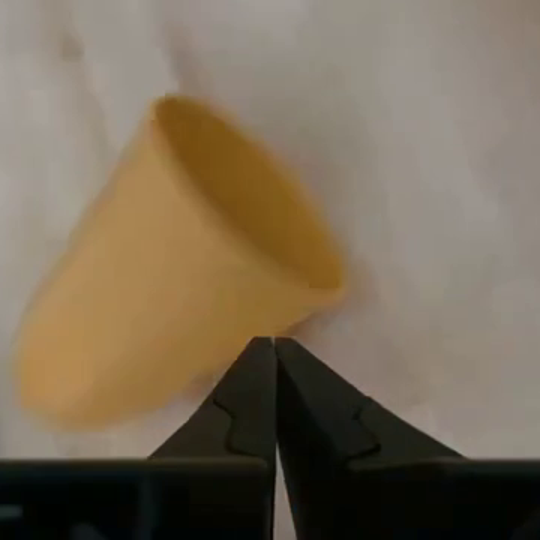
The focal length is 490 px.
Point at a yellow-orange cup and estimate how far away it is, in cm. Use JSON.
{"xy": [162, 270], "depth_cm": 13.9}
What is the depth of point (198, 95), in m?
0.22
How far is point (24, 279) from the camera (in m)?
0.27
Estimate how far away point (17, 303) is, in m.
0.28
